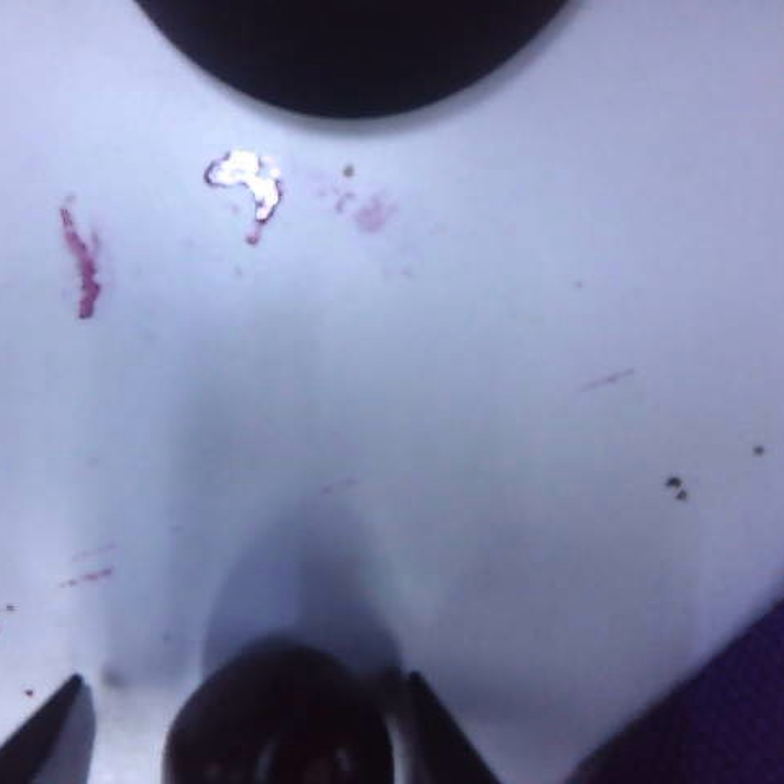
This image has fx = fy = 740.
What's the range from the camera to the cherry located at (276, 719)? 3.5 inches
